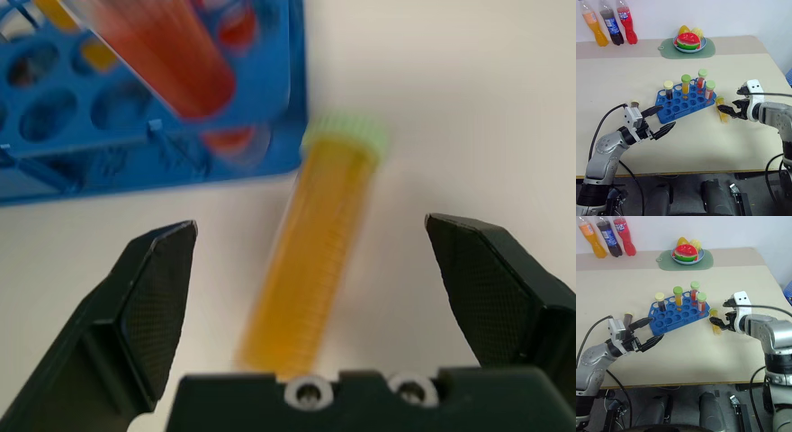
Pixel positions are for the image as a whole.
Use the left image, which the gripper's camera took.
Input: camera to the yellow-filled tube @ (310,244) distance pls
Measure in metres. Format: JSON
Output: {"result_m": 0.134}
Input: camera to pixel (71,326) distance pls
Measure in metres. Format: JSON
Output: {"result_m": 0.060}
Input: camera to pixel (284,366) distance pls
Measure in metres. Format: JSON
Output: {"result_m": 0.123}
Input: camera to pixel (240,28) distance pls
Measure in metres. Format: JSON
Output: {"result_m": 0.153}
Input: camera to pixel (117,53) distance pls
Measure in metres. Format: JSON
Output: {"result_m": 0.105}
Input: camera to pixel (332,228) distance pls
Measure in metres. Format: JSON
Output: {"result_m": 0.135}
